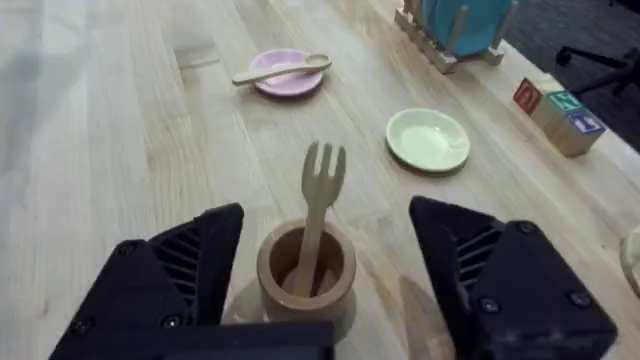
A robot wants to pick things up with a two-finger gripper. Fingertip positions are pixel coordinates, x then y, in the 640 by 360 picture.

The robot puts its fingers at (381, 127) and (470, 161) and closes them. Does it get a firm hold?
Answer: Yes

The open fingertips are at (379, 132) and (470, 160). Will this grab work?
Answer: Yes

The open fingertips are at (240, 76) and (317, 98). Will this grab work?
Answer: Yes

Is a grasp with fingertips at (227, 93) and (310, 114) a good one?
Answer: No

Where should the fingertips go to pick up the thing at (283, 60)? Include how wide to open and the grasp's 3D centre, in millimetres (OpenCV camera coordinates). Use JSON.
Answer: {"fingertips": [[246, 68], [323, 88]], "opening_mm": 90, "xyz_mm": [-44, -105, 399]}

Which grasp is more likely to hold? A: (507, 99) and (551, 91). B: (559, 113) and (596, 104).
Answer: A

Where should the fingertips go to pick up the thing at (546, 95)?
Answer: [[538, 140], [606, 141]]

